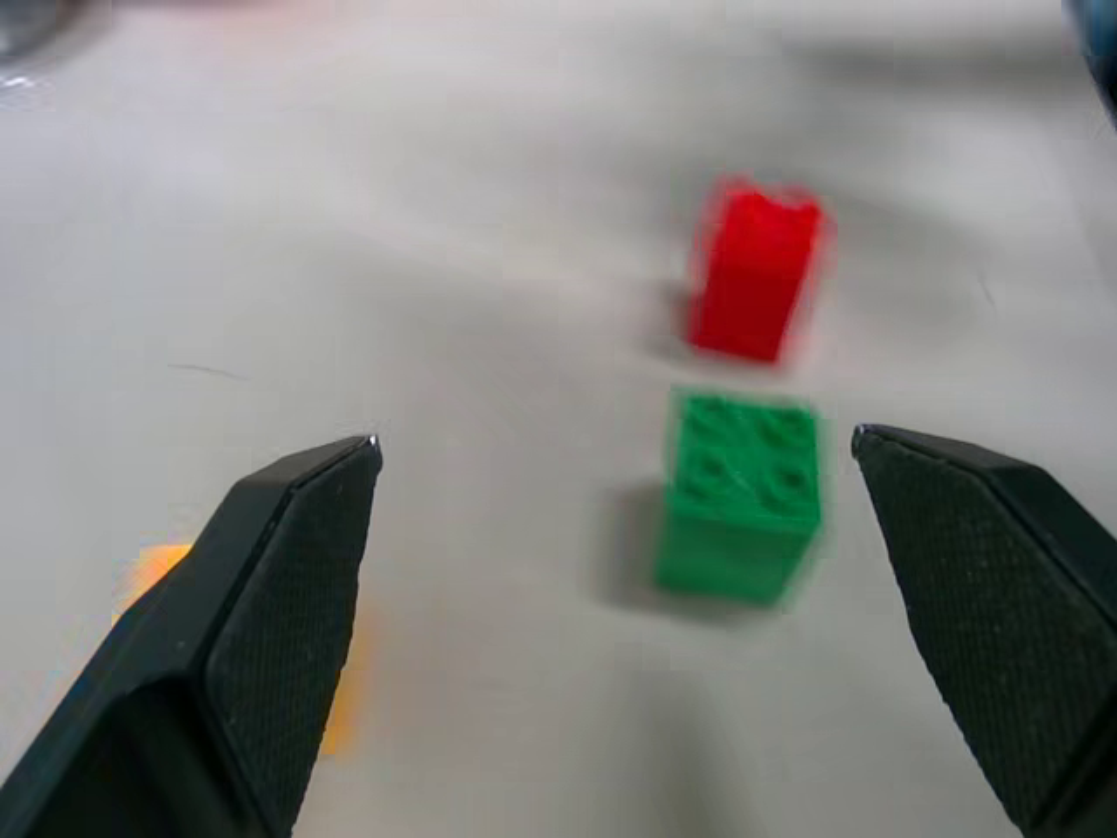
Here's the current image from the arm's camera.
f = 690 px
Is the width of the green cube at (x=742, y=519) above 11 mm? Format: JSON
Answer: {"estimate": true}
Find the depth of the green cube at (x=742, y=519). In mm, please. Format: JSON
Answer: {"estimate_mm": 129}
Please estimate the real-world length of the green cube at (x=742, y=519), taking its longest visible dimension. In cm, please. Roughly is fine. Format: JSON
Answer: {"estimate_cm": 4}
